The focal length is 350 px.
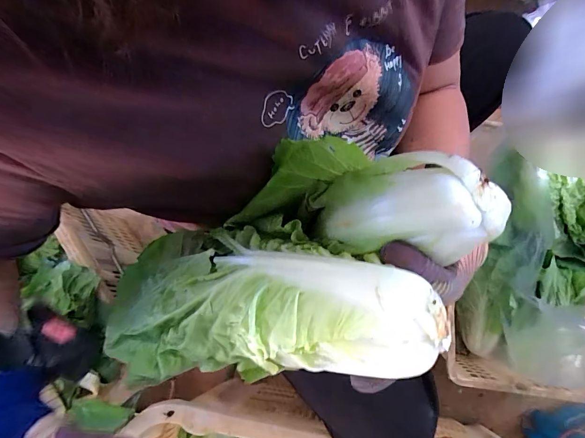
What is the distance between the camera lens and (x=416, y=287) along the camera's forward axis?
0.549ft

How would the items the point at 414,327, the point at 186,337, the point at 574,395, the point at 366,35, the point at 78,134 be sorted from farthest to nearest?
1. the point at 574,395
2. the point at 366,35
3. the point at 186,337
4. the point at 78,134
5. the point at 414,327

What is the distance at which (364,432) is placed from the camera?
420mm

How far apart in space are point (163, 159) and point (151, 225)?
2.537 feet

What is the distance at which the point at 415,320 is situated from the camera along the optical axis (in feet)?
0.509

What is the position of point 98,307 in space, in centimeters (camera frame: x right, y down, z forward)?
(-27.3, 12.6, 51.7)

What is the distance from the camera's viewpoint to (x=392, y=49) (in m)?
0.260

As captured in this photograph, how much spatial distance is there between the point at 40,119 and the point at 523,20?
1.187 m

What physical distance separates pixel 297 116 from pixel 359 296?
0.145 meters

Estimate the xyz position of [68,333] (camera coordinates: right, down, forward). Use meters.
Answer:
(-0.171, 0.088, 0.281)

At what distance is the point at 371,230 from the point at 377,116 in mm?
134

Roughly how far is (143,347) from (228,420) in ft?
0.943

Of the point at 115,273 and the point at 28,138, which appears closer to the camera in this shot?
the point at 28,138

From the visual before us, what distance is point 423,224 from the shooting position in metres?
0.181

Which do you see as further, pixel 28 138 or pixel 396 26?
pixel 396 26

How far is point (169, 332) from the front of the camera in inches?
8.93

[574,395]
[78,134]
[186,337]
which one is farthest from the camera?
[574,395]

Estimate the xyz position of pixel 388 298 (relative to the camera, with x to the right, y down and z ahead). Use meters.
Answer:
(0.047, 0.038, 0.162)

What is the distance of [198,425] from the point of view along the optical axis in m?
0.467

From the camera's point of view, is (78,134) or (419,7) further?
(419,7)

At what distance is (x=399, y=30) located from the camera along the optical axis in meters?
0.250

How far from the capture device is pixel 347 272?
179 millimetres

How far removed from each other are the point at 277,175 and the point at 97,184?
0.349ft
